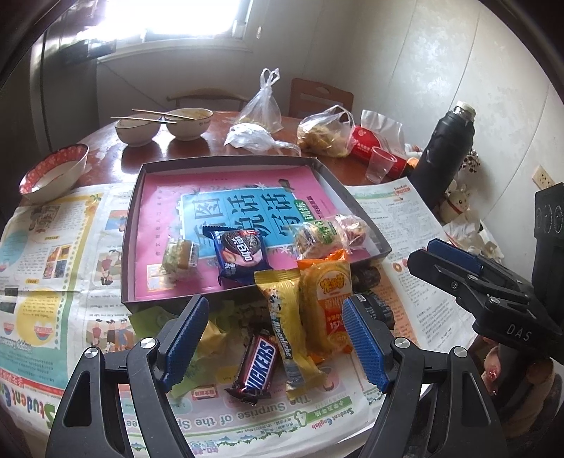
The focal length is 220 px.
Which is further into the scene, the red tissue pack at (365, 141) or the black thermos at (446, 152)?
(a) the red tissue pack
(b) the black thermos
a
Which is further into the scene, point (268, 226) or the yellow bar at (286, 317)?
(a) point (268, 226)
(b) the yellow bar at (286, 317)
a
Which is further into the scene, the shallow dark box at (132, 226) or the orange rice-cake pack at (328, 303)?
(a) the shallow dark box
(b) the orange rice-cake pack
a
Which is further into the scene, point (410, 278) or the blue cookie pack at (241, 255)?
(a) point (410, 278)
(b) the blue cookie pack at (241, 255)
a
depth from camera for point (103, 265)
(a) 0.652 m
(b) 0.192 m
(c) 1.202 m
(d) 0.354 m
b
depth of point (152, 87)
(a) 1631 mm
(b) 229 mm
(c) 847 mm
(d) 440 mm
c
